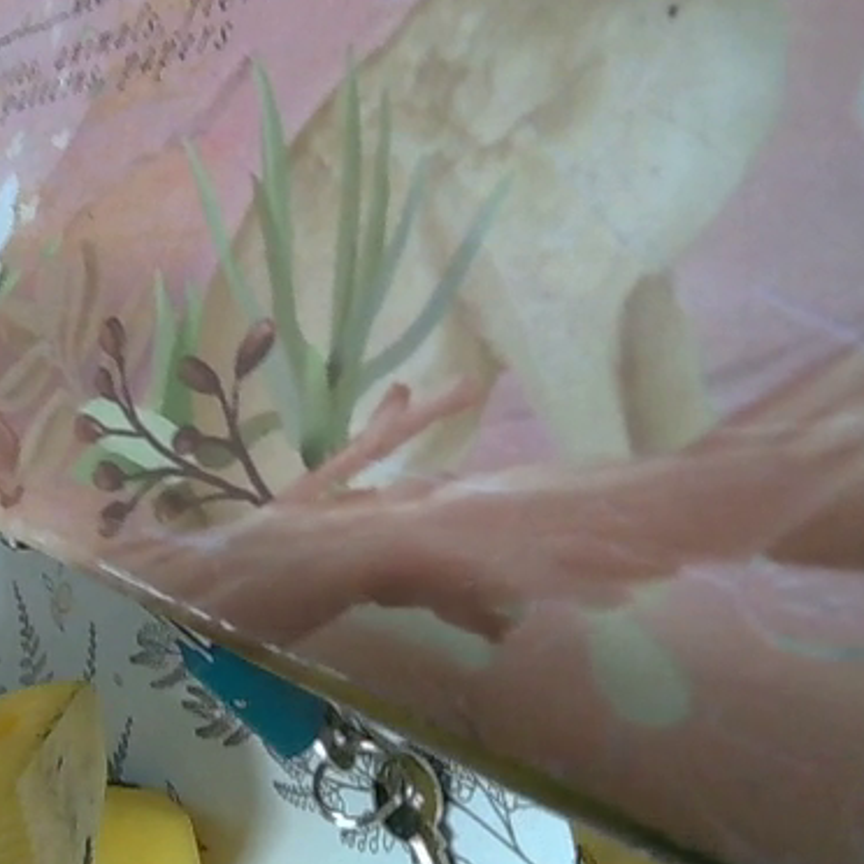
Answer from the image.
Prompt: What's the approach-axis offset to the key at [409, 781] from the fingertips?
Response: 0.038 meters

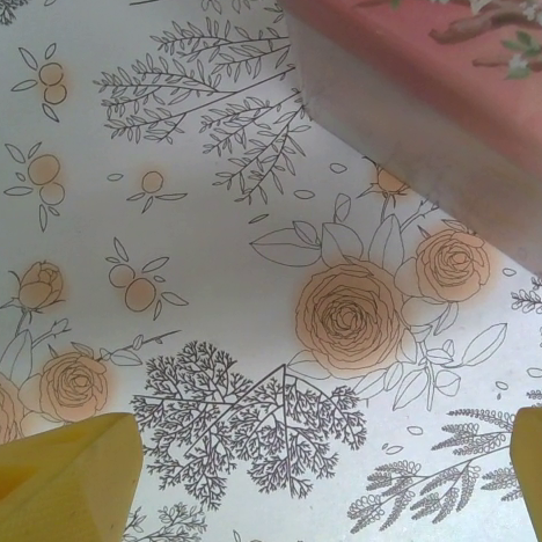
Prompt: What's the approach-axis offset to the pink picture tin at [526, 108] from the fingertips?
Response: 0.014 meters

